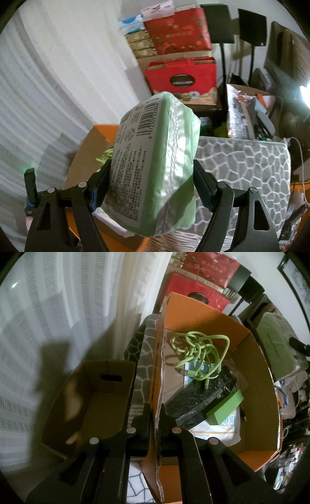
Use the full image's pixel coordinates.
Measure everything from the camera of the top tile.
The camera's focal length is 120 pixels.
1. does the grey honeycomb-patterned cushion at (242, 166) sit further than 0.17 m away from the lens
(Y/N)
Y
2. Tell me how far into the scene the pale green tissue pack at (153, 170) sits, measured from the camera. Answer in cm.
7.1 cm
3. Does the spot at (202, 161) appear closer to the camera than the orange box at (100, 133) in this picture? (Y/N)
Y
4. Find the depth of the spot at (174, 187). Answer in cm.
7.6 cm
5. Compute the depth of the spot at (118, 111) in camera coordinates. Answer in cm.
48.5 cm
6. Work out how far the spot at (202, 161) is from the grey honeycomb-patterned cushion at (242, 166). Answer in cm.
10.4 cm
